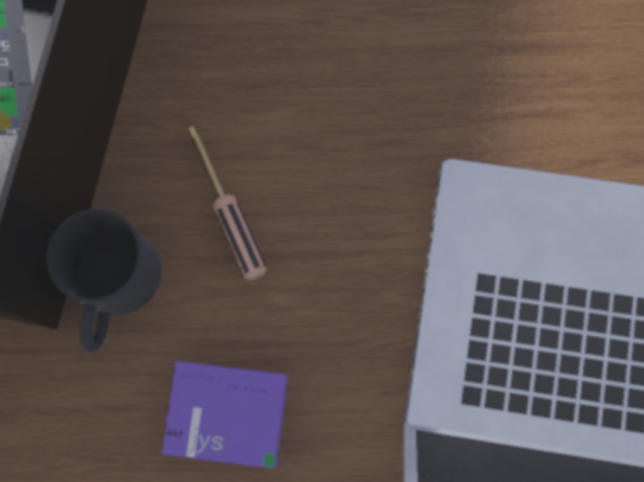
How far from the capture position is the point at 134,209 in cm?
77.1

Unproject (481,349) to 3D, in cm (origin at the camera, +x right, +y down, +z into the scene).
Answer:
(13.2, 9.0, 72.5)

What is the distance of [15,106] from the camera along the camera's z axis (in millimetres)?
716

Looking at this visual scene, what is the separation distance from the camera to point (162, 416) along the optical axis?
2.401 feet

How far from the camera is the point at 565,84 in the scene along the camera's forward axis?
78.7 cm

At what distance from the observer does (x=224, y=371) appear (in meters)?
0.710

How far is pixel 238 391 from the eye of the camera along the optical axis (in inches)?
27.83

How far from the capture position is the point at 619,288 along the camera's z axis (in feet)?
2.409

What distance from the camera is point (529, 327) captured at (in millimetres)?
728

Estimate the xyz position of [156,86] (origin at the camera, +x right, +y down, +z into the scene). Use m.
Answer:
(-0.151, -0.140, 0.796)
